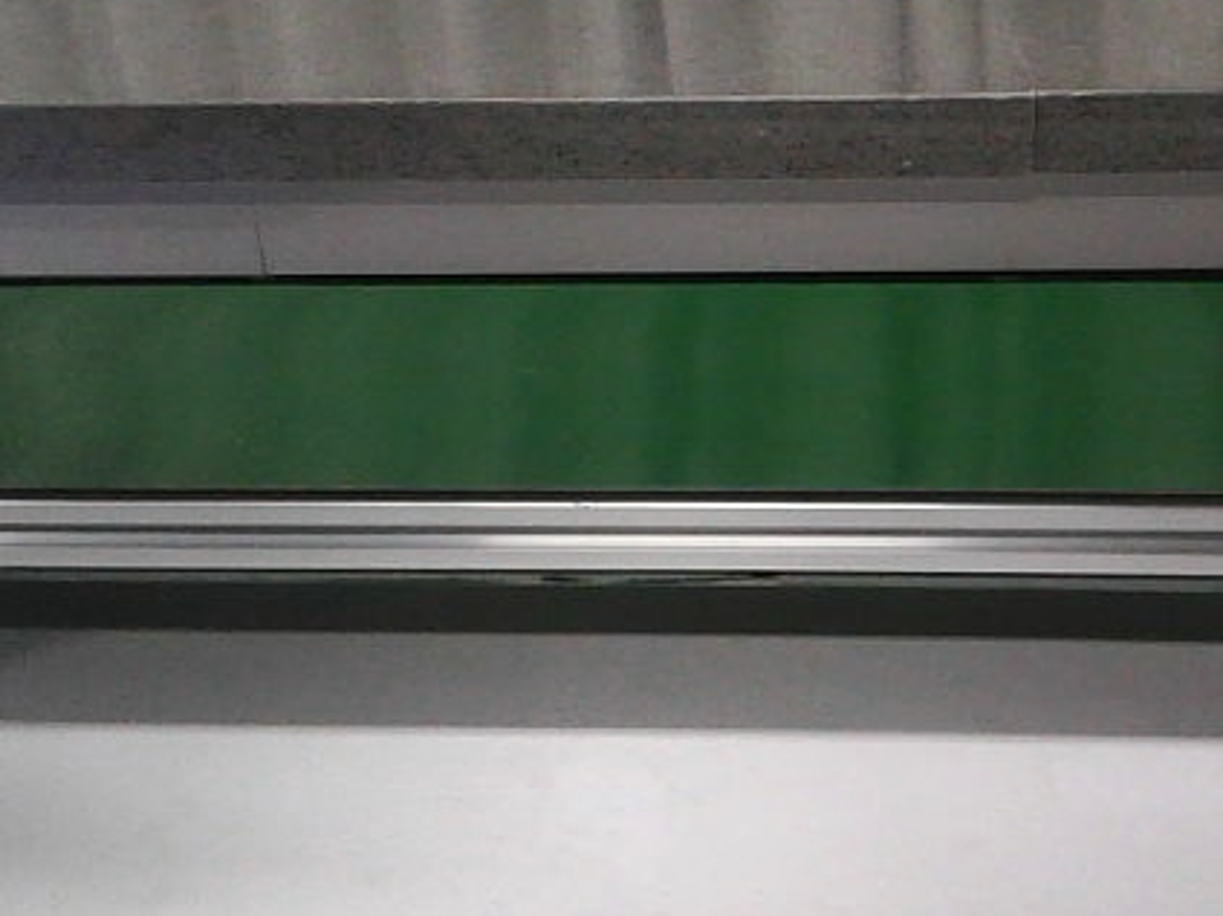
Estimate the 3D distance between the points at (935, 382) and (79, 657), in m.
0.261
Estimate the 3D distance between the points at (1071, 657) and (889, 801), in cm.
8.1
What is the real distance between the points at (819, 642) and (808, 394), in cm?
7.3
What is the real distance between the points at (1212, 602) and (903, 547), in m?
0.121
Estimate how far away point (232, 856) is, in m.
0.337
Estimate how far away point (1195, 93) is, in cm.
63.7
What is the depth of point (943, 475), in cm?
36.4
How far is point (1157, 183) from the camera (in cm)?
67.1
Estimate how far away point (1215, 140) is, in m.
0.644
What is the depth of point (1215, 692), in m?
0.390
